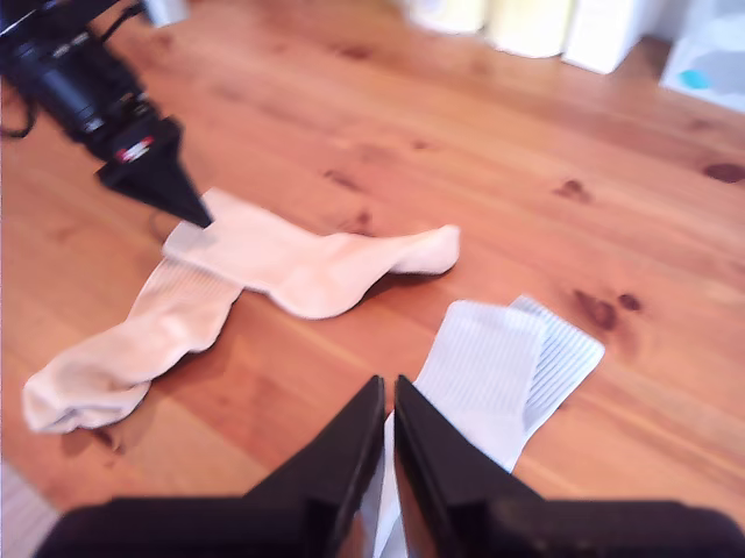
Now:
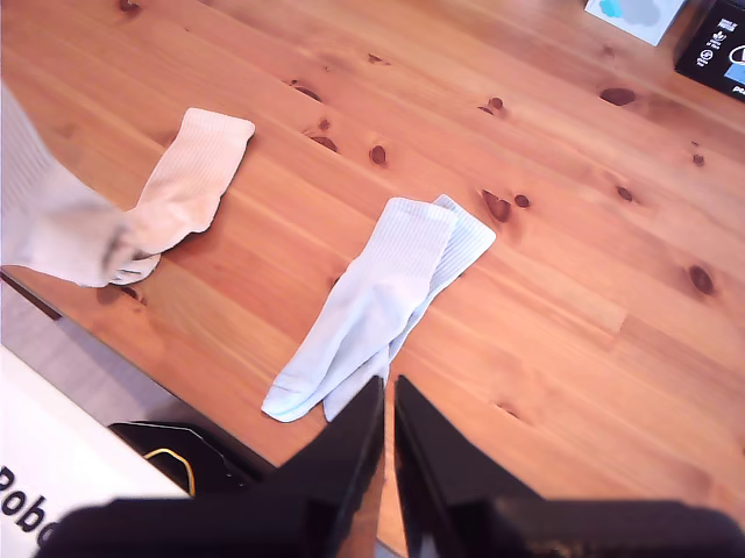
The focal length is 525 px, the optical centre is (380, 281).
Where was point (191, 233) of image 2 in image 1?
[189, 353]
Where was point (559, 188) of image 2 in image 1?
[676, 285]
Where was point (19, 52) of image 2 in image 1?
[23, 154]
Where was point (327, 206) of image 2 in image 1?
[369, 314]
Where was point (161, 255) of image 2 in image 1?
[150, 383]
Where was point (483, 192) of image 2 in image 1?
[575, 292]
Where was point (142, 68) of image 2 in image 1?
hidden
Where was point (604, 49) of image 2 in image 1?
[695, 123]
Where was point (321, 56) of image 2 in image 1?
[361, 145]
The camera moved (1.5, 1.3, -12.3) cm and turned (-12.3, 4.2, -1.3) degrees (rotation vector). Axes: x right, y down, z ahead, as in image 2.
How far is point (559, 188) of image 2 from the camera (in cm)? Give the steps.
Same point in image 1: (676, 285)
Lens distortion: small
With the camera's turn undone = (676, 285) rotated by (12.3, -4.2, 1.3) degrees = (633, 179)
Shift in x = 633 - 559 = 74 px
Pixels from centre = 633 - 380 = 253 px
Depth = (focal length · move right - pixels from centre · move ahead) / shift = (525 · 1.5 - 253 · (-12.3)) / 74 = (787.5 - (-3111.9)) / 74 = 3899.4 / 74 = 52.7 cm
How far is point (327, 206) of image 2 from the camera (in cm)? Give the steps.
Same point in image 1: (369, 314)
Lens distortion: small
With the camera's turn undone = (369, 314) rotated by (12.3, -4.2, 1.3) degrees = (330, 200)
Shift in y = 200 - 206 = -6 px, too small to triangulate
Estimated depth ≈ 50.1 cm
